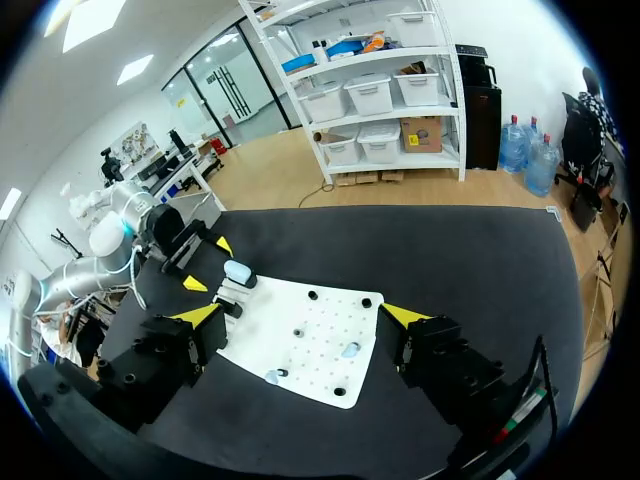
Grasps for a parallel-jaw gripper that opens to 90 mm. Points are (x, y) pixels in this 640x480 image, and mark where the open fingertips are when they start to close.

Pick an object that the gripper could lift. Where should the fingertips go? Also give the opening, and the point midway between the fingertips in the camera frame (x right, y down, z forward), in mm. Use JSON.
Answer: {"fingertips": [[241, 304], [242, 326]], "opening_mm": 41, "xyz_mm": [-107, 132, 313]}

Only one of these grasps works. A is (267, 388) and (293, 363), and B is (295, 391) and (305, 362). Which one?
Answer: A

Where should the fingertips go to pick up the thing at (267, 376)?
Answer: [[278, 397], [279, 356]]

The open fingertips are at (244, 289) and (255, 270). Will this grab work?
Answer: Yes

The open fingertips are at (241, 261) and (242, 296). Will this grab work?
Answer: Yes

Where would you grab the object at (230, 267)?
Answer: [[236, 289], [250, 266]]

